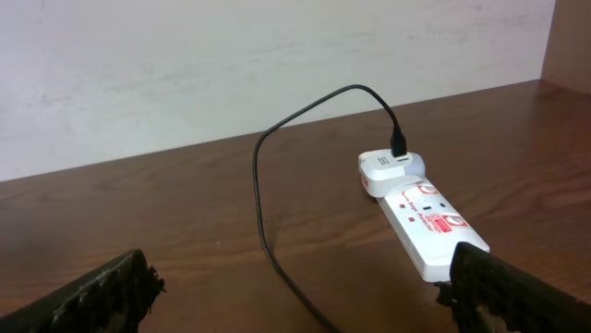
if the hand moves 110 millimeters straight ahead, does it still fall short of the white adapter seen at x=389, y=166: yes
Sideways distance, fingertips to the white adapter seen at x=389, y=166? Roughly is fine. right by 108 millimeters
